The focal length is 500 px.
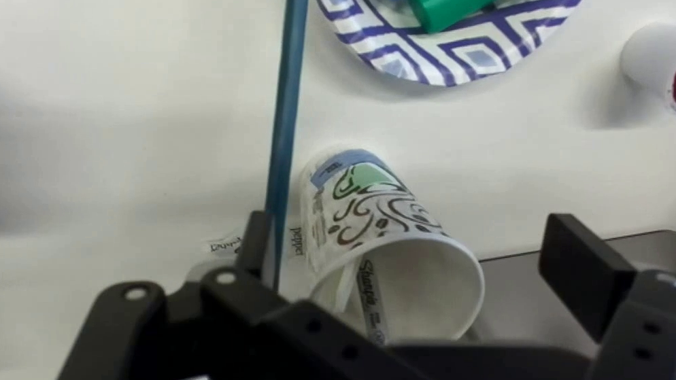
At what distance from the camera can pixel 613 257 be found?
0.131 meters

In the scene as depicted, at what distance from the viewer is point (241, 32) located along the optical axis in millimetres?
264

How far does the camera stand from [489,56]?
26.7 centimetres

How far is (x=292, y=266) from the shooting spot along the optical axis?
1.190ft

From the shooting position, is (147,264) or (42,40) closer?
(42,40)

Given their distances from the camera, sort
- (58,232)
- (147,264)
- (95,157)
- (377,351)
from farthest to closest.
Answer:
(147,264)
(58,232)
(95,157)
(377,351)

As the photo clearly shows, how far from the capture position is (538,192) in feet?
1.225

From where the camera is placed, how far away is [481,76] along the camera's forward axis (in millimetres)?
267

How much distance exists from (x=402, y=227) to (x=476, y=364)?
0.447 feet

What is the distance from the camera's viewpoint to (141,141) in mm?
285

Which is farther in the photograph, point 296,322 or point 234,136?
point 234,136

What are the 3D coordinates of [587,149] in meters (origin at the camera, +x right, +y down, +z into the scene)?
(0.176, -0.029, 0.361)

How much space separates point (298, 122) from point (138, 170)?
0.332 feet

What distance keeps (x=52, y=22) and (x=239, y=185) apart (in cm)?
13.6

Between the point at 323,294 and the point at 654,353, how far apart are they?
0.158m

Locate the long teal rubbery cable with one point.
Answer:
(287, 102)

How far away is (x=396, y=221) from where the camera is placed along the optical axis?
0.233 m

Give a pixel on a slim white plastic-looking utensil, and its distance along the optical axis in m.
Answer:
(347, 286), 0.233 m

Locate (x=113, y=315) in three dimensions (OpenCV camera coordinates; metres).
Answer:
(-0.045, 0.025, 0.098)
